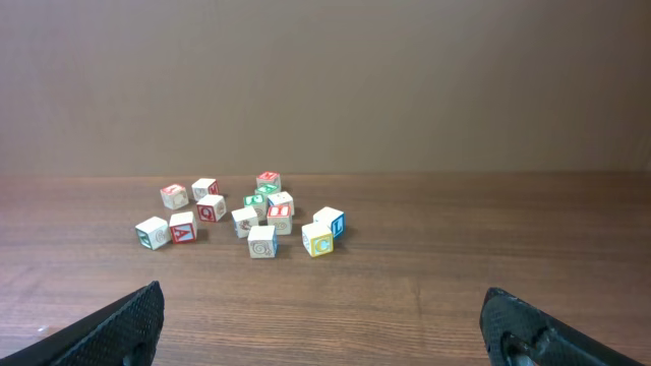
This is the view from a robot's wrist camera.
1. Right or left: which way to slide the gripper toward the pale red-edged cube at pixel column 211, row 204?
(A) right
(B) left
(B) left
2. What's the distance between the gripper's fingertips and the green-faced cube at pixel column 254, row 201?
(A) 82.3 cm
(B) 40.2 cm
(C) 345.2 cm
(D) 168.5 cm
(B) 40.2 cm
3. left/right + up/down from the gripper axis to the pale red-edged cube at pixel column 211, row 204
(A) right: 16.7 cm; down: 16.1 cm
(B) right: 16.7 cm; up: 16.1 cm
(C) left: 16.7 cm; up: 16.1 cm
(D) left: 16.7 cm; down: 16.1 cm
(D) left: 16.7 cm; down: 16.1 cm
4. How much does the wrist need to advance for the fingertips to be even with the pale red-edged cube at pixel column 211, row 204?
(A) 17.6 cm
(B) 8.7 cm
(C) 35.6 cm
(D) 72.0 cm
(C) 35.6 cm
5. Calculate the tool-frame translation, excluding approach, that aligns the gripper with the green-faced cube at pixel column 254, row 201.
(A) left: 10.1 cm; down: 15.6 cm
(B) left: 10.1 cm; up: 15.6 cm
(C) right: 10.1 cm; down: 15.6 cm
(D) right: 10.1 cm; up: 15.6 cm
(A) left: 10.1 cm; down: 15.6 cm
